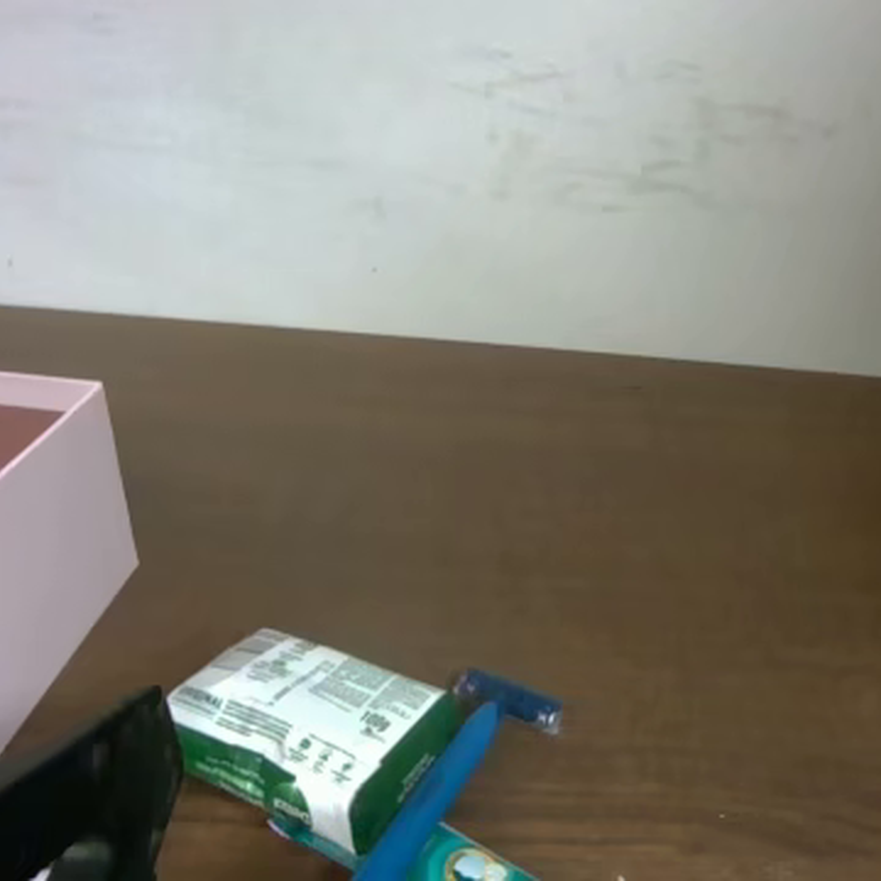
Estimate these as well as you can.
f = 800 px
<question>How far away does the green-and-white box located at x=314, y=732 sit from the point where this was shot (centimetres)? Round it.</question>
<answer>25</answer>
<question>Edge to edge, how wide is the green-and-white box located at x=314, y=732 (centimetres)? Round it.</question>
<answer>5</answer>
